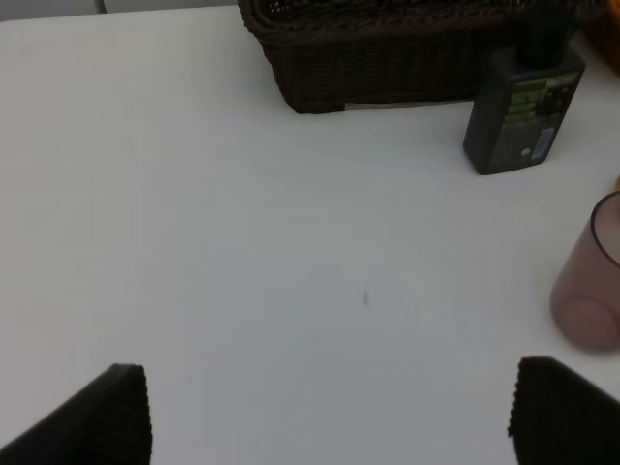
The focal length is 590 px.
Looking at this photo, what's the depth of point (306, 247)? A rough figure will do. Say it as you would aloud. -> forty-seven centimetres
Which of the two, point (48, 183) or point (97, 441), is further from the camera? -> point (48, 183)
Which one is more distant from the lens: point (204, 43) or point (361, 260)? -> point (204, 43)
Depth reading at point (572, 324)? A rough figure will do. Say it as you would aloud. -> forty centimetres
